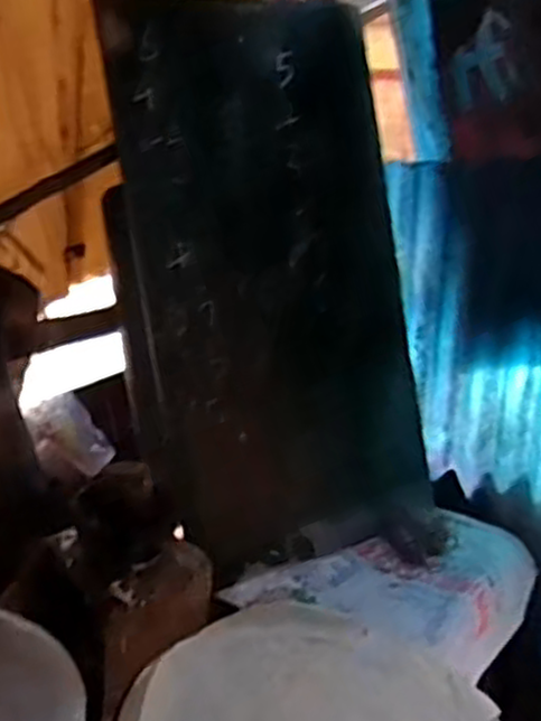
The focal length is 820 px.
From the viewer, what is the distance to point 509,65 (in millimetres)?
1341

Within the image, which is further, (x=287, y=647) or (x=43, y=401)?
(x=43, y=401)

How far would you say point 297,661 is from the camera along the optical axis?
2.945 feet

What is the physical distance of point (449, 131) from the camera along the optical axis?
1.429 meters

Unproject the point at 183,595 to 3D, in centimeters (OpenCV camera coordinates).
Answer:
(-12.5, 33.4, 114.4)

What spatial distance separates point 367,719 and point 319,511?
22.41 inches

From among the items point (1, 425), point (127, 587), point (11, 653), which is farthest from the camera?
point (1, 425)

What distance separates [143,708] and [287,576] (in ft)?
1.746

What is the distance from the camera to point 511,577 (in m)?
1.373

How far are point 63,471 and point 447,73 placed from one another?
91.8 centimetres

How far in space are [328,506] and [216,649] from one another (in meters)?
0.512

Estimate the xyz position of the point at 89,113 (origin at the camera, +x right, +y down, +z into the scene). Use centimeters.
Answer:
(-28.3, -38.2, 126.3)

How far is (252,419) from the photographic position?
132.3cm

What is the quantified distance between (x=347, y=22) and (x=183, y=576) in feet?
3.107

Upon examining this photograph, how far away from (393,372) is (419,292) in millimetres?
150

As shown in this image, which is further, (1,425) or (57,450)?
(57,450)

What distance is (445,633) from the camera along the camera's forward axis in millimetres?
1216

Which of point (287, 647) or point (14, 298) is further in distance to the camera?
point (14, 298)

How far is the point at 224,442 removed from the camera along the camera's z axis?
1.294 meters

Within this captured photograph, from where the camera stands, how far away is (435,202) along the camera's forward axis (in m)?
1.455

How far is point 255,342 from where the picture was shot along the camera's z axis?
1329 millimetres

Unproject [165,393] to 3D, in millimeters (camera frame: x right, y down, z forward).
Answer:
(-162, 52, 1243)

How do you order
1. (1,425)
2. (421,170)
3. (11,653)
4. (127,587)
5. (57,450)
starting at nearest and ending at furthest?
(11,653), (127,587), (1,425), (57,450), (421,170)
